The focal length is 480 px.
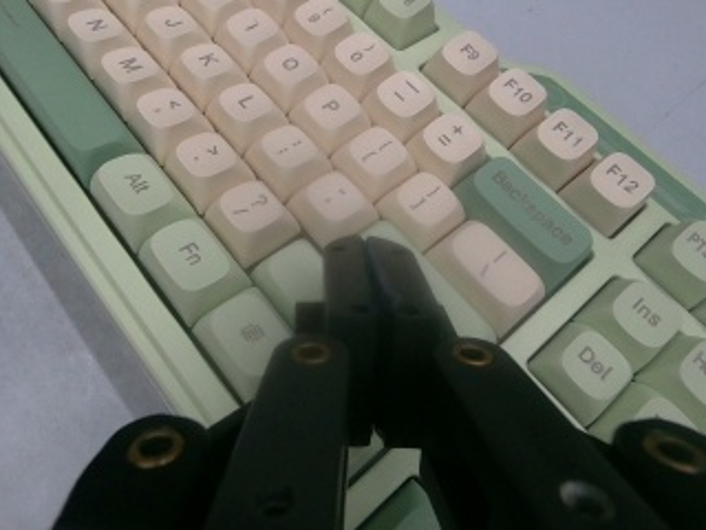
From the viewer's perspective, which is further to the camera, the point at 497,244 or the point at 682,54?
the point at 682,54

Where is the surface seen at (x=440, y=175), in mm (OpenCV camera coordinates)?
(23, -24, 131)

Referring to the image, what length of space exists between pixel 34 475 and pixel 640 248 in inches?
6.42

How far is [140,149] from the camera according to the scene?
0.12m

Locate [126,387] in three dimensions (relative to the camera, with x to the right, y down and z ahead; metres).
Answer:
(-0.057, 0.031, 0.117)

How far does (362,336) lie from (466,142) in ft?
0.25

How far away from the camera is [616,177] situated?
0.435 feet

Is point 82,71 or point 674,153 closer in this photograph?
point 82,71

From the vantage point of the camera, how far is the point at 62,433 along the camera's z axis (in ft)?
0.36

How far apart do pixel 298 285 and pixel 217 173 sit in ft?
0.12

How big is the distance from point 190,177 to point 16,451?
75 mm

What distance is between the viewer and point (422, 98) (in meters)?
0.14

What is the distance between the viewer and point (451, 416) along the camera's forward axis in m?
0.07

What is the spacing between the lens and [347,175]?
128 millimetres

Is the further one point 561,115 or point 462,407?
point 561,115

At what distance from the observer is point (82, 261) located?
0.362 feet

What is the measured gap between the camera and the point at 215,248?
0.11 m

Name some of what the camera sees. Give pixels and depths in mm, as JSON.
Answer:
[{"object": "Backspace key", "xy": [523, 221], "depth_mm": 124}]
